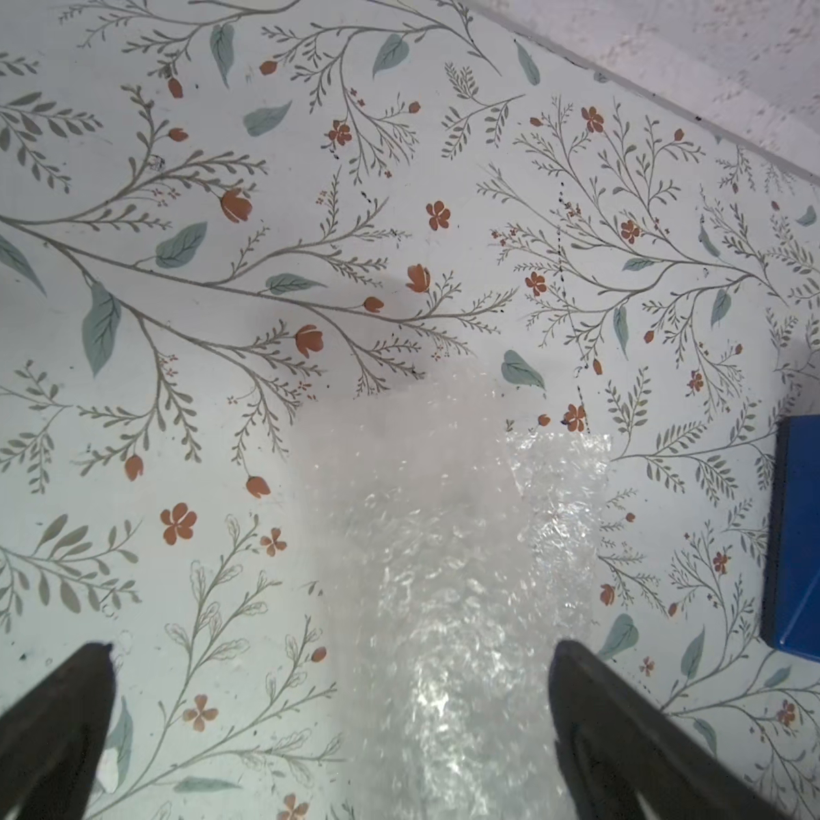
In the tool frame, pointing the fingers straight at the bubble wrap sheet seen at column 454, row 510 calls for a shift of 5.6 centimetres to the right and 6.7 centimetres down.
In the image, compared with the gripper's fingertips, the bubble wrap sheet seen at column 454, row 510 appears higher.
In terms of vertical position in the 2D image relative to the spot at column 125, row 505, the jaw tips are further down.
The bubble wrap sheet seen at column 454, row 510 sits 15.6 centimetres from the gripper's fingertips.
